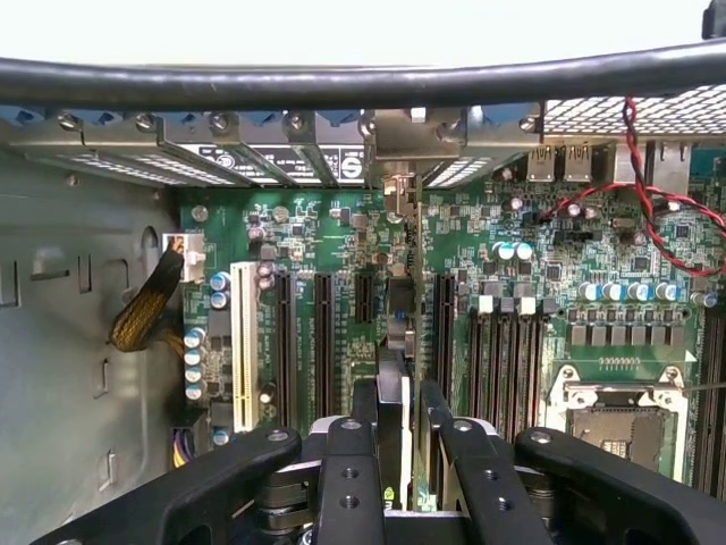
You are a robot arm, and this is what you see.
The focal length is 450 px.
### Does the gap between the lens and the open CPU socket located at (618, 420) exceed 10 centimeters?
yes

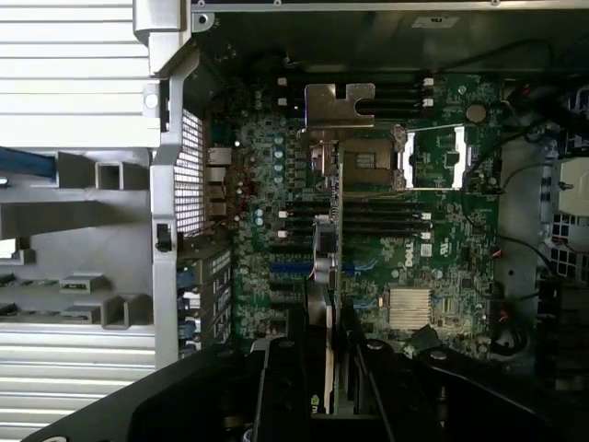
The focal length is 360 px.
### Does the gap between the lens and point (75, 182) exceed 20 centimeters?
yes

